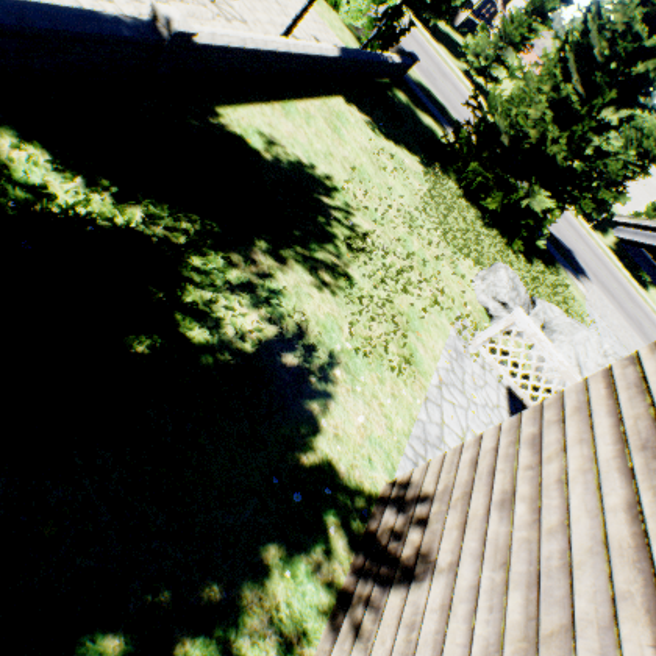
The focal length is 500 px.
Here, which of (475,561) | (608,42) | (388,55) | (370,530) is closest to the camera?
(475,561)

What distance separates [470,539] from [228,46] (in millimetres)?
7266

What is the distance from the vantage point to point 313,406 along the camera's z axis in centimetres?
567

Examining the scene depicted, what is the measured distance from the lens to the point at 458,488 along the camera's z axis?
4.49m

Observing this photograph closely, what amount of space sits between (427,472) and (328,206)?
4884 mm

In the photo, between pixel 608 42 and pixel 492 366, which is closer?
pixel 492 366

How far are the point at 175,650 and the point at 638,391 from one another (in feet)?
12.1

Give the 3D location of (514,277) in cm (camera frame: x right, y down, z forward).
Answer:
(441, -120, 1132)

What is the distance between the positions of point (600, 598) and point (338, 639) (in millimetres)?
2254

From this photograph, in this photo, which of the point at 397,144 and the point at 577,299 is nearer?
the point at 397,144

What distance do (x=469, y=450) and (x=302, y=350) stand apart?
7.32 feet

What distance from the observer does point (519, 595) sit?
3.07 meters

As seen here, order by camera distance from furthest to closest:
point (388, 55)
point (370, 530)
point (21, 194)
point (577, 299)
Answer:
point (577, 299) > point (388, 55) > point (370, 530) > point (21, 194)

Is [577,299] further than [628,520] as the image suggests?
Yes

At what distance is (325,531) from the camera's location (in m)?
4.93

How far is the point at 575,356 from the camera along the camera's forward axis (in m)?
10.1

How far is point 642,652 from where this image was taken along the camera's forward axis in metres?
2.28

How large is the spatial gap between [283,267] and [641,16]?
11.4m

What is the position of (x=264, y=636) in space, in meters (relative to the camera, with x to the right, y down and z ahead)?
(-0.44, 2.28, 4.09)

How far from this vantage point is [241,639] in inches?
156

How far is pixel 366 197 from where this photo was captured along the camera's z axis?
381 inches

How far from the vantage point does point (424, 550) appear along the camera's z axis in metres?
4.18

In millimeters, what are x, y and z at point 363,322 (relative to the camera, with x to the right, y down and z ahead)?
(537, -101, 7226)
